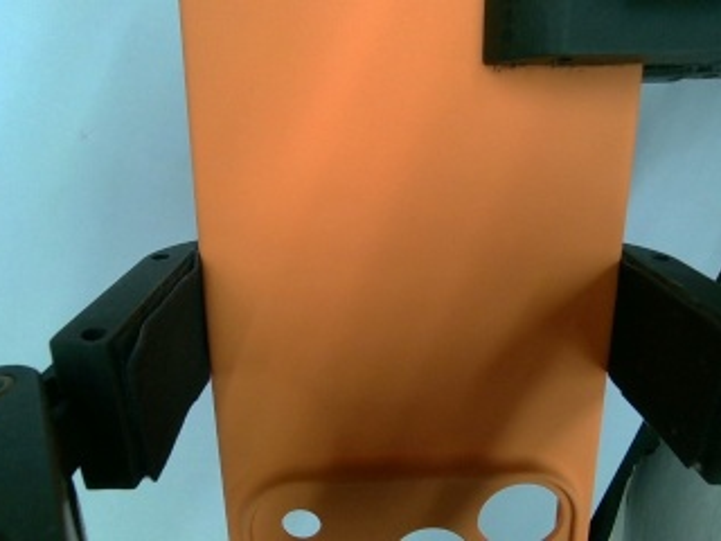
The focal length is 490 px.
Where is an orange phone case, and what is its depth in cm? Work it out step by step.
Location: (411, 174)
Opposite edges: (206, 270), (616, 270)
Span in pixels = 616 − 206 = 410 px
Actual span ≈ 7.1 cm
Depth = focal length × actual span ÷ span in pixels = 490 × 7.1 ÷ 410 = 8.5 cm
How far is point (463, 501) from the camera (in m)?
0.095
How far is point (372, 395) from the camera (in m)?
0.089
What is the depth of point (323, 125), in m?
0.077
